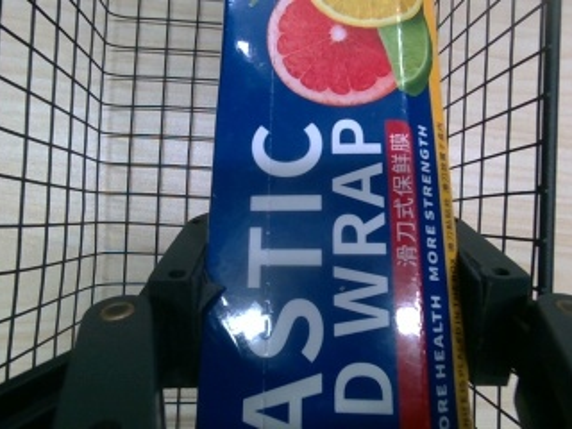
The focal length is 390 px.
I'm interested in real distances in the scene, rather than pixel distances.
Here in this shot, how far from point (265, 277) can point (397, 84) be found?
0.157 feet

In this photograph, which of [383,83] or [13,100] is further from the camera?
[13,100]

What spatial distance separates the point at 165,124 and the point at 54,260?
0.076 m

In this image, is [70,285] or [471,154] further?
[471,154]

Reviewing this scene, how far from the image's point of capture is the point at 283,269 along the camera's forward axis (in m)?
0.073

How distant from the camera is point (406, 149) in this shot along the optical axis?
0.254 ft

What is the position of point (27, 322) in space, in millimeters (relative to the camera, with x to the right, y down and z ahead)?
(-111, 46, 165)

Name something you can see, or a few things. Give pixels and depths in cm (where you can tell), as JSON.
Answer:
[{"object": "black wire basket", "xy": [47, 179]}, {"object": "plastic wrap box", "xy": [320, 233], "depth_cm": 7.4}]

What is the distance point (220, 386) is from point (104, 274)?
12.0 centimetres

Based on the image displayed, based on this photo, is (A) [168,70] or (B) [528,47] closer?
(A) [168,70]

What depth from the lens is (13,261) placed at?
166mm

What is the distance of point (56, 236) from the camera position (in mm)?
166

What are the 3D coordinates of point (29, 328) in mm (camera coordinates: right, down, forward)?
(-110, 49, 165)

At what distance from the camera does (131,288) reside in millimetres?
169

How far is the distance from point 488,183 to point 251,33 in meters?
0.153

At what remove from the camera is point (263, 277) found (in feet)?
0.238

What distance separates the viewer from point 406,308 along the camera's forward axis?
71 millimetres

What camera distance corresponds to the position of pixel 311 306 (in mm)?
71
